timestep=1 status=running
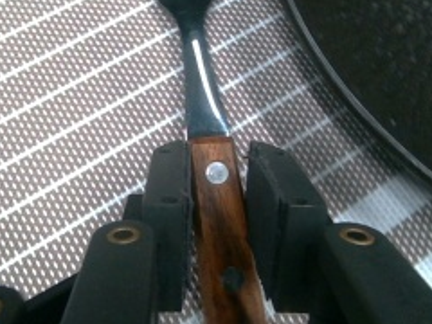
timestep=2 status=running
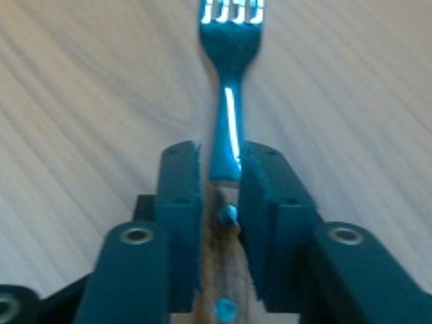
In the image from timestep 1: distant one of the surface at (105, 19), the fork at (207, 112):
surface at (105, 19)
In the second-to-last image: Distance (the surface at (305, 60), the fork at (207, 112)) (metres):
0.045
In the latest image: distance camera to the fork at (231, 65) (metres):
0.141
